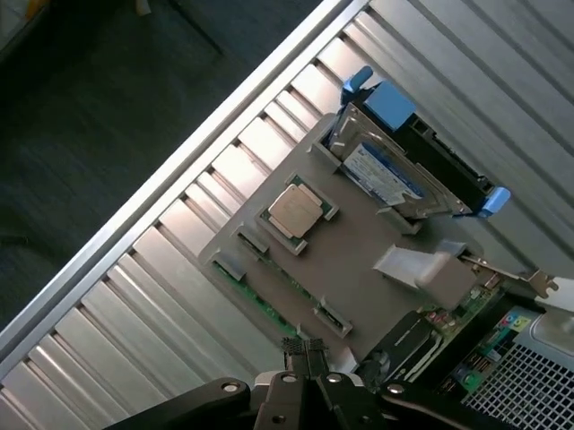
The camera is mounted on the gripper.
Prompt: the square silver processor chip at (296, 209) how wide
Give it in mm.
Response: 50

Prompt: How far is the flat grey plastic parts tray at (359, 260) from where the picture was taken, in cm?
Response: 35.9

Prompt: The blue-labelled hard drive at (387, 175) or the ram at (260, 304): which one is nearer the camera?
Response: blue-labelled hard drive

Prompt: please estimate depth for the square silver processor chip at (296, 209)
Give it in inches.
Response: 13.7

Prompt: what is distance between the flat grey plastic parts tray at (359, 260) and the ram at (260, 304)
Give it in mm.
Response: 108

